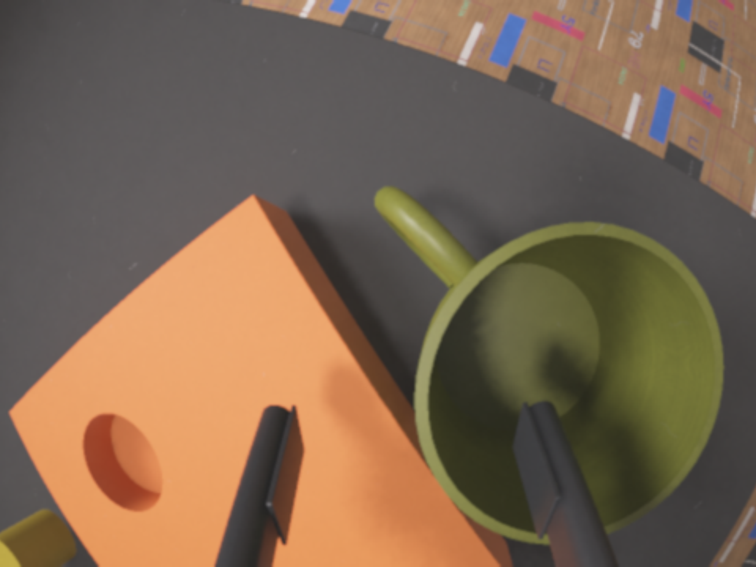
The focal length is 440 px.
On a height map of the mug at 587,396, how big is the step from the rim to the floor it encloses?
~91 mm
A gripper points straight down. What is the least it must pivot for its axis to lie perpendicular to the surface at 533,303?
~0 degrees
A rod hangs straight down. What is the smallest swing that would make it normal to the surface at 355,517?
~0 degrees
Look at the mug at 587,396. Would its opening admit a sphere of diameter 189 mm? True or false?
False
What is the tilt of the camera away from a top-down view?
~7 degrees
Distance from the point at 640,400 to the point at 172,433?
~196 mm
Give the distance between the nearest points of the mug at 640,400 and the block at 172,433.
~13 mm
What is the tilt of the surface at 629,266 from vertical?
~1 degree
